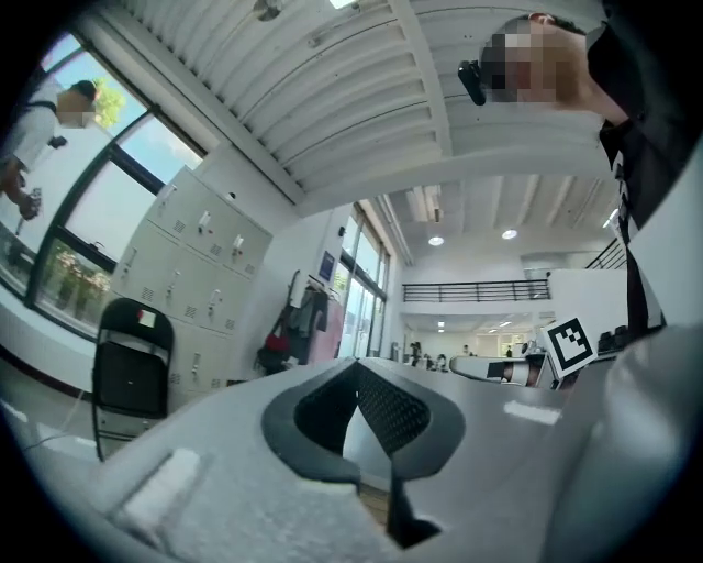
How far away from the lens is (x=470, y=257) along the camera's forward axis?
6.49 meters

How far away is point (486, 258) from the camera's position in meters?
6.13

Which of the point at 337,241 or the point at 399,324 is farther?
the point at 399,324

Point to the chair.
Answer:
[130, 374]

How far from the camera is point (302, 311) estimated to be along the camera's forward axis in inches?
73.82

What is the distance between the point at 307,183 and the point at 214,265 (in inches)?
65.84

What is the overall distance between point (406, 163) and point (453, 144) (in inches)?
19.63

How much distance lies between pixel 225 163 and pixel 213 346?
1.80 metres

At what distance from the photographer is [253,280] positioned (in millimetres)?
1217

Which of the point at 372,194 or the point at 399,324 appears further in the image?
the point at 399,324

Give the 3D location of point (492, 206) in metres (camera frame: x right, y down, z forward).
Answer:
(5.450, -2.739, 5.213)

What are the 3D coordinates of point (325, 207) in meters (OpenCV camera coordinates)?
(-0.399, -0.904, 2.104)

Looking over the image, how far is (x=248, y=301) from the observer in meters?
1.59

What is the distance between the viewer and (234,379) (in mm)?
1323

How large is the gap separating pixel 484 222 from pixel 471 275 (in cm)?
247.4

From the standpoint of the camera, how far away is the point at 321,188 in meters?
2.05

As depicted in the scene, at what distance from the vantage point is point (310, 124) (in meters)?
1.32

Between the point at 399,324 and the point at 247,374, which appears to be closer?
the point at 247,374
